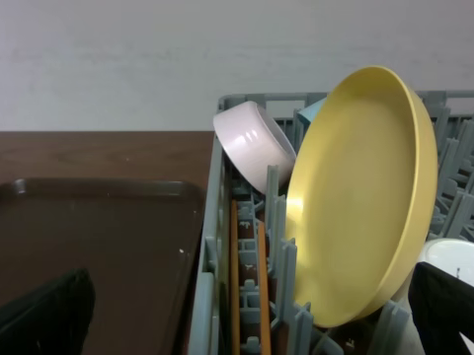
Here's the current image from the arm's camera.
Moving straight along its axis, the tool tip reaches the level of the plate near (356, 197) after 154 mm.
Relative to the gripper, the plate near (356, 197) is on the right.
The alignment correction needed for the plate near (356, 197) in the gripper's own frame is 88 mm right and 50 mm down.
